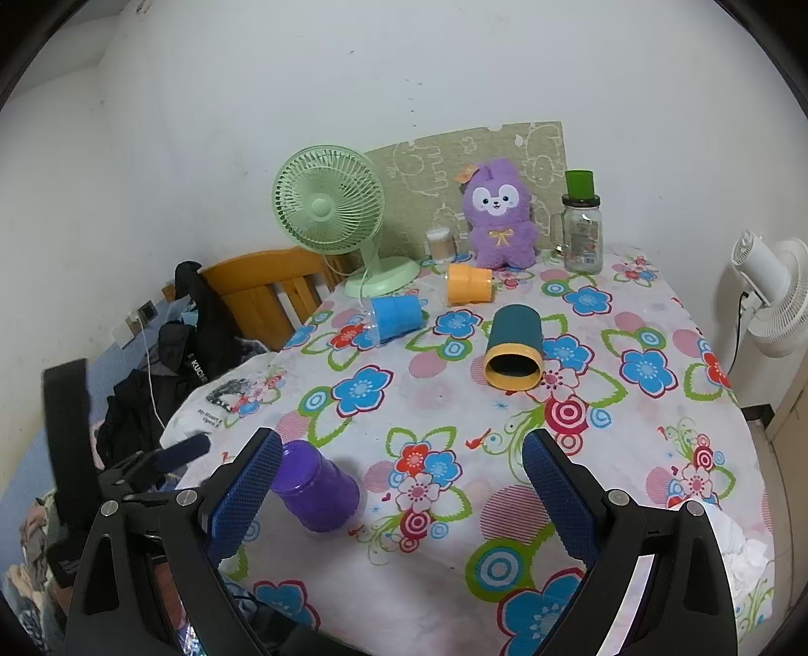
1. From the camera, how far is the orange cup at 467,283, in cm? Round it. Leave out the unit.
48
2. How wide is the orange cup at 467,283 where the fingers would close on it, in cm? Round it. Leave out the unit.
7
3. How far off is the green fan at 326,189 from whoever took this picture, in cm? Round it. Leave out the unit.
48
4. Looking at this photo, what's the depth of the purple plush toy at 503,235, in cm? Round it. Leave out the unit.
54
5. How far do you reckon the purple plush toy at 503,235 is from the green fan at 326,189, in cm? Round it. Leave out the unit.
33
